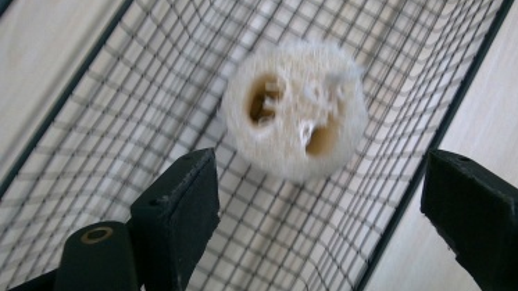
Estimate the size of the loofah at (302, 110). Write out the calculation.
Real size ~ 5.7 cm
Edge pixels: (226, 126), (362, 99)
Apparent size = sqrt((362 - 226)**2 + (126 - 99)**2) = 139 px
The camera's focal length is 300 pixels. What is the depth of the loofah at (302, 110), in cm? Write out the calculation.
Distance from the camera = focal length * real size / apparent size = 300 * 5.7 / 139 = 12.3 cm
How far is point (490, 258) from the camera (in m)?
0.07
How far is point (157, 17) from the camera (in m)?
0.20
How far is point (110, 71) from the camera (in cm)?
19.9
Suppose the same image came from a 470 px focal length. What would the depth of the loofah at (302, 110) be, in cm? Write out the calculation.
Distance from the camera = focal length * real size / apparent size = 470 * 5.7 / 139 = 19.3 cm
